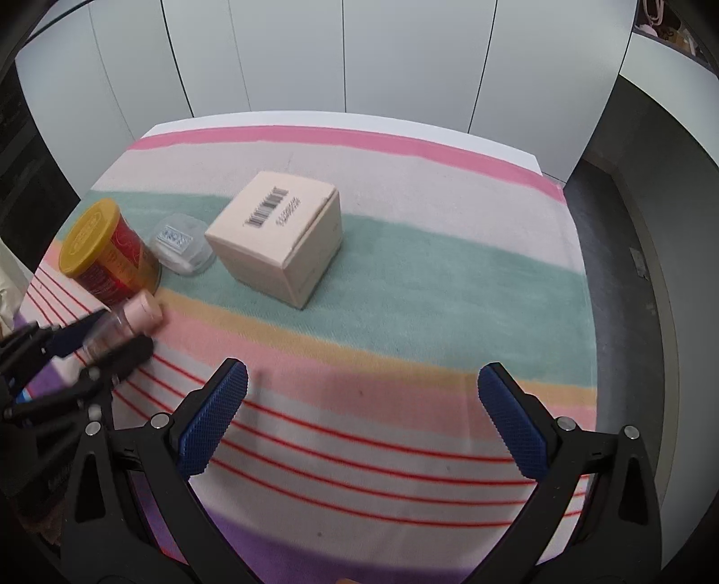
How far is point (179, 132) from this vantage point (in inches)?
10.36

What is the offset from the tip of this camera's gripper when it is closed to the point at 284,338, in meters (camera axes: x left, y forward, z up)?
(0.040, 0.007, 0.008)

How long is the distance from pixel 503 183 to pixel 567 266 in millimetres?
87

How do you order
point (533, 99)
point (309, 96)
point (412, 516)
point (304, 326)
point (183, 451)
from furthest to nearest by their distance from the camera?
point (309, 96)
point (533, 99)
point (304, 326)
point (412, 516)
point (183, 451)

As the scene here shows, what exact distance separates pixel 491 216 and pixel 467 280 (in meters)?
0.062

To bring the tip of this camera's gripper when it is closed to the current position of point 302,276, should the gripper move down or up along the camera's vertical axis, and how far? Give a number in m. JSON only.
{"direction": "up", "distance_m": 0.039}

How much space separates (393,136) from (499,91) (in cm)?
76.0

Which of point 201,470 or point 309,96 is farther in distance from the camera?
point 309,96

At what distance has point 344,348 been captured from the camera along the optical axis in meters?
0.134

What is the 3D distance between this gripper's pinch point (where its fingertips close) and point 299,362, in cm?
3.1

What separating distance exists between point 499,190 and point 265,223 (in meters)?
0.180

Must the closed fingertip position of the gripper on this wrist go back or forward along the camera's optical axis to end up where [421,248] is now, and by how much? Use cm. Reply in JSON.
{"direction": "forward", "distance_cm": 3.6}

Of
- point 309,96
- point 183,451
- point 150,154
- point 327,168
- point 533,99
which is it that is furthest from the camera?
point 309,96

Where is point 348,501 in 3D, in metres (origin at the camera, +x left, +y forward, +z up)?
(0.006, 0.096, -0.098)

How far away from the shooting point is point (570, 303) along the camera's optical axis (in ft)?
0.476

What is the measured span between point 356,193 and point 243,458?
178mm

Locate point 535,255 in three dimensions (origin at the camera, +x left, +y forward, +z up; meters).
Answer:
(-0.121, 0.164, 0.019)

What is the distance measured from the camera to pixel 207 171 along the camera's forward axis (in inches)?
8.28

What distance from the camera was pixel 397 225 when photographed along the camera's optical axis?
0.174 m

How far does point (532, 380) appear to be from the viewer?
0.402 ft

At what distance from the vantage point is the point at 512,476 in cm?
9.7

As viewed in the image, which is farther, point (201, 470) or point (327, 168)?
point (327, 168)

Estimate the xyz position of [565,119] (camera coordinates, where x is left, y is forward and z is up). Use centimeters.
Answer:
(-68.3, 60.6, 54.2)

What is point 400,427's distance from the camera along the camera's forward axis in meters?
0.114

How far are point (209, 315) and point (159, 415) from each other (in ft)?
0.278

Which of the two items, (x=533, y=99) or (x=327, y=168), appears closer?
(x=327, y=168)

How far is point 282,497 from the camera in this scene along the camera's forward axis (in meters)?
0.096
